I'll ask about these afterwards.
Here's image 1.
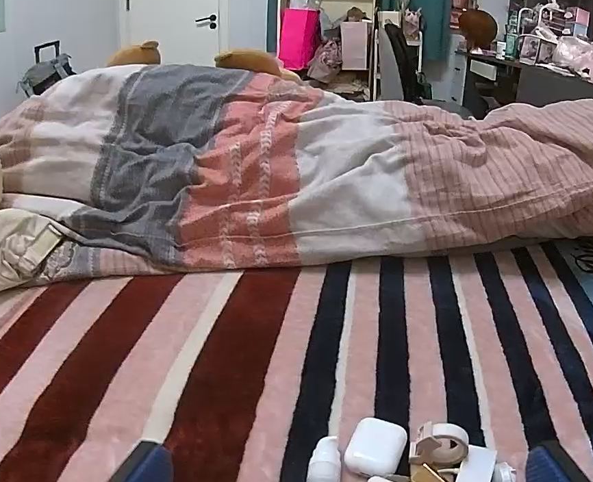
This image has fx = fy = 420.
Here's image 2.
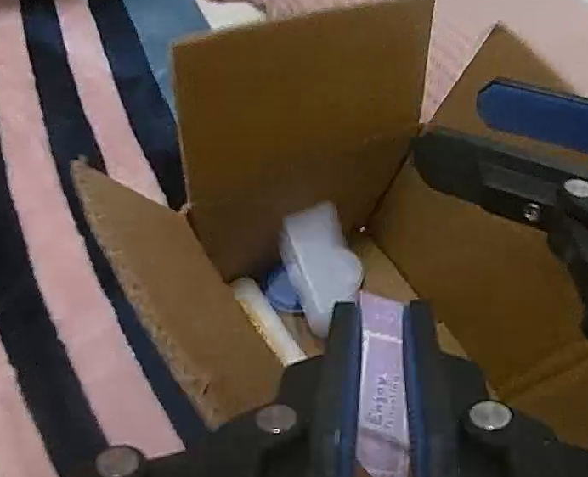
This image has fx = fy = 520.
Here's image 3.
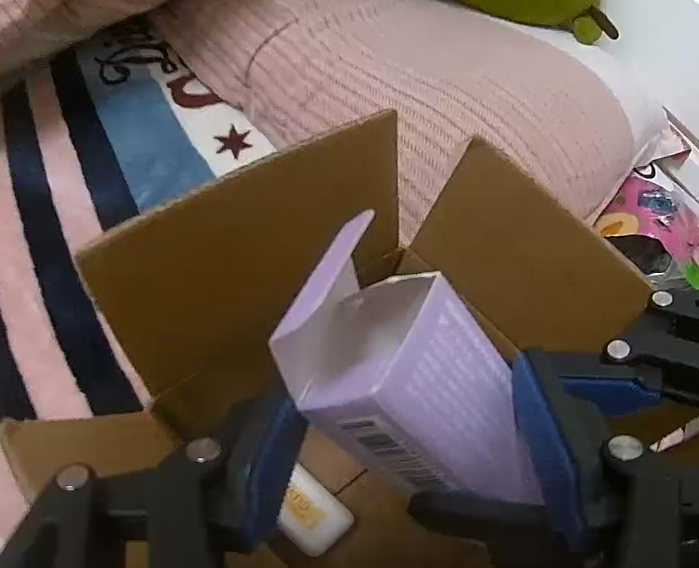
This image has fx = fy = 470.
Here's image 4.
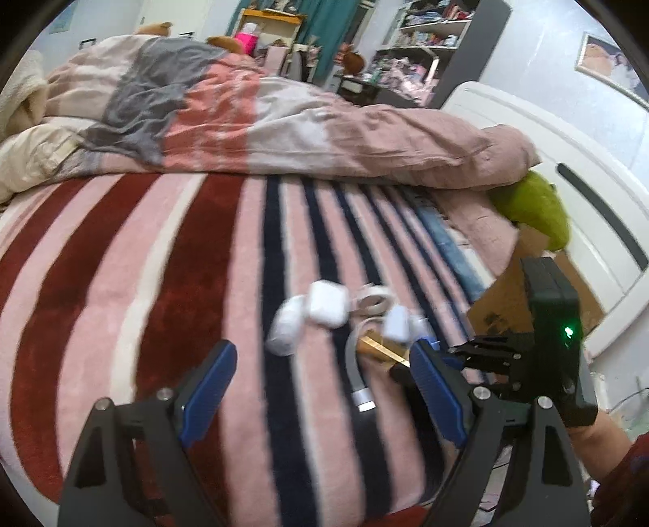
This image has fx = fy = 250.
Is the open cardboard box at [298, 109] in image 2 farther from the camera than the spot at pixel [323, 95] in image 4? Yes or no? no
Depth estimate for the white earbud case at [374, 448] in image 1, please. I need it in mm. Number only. 293
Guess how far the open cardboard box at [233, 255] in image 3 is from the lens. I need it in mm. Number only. 158
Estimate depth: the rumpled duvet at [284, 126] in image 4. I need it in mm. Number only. 396
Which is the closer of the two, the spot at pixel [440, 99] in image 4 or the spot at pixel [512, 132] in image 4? spot at pixel [512, 132] in image 4
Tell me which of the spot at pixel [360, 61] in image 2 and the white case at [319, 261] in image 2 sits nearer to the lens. spot at pixel [360, 61] in image 2
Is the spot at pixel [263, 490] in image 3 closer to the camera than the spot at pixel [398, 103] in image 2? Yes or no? yes
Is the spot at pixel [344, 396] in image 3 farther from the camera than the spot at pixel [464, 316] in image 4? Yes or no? no
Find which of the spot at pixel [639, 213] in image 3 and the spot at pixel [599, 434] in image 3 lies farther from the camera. spot at pixel [639, 213] in image 3
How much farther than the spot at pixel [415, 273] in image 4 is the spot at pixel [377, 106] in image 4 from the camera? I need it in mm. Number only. 161
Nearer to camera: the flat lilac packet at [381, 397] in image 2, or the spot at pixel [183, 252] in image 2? spot at pixel [183, 252] in image 2
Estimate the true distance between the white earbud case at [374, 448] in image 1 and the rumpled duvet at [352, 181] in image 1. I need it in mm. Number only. 355
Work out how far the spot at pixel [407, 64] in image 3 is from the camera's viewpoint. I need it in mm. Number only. 368
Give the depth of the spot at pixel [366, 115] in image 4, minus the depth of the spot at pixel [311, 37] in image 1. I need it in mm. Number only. -1955
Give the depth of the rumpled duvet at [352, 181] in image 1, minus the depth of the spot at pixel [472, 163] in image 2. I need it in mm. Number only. 426
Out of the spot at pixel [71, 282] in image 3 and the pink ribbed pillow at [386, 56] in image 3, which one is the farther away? pink ribbed pillow at [386, 56] in image 3
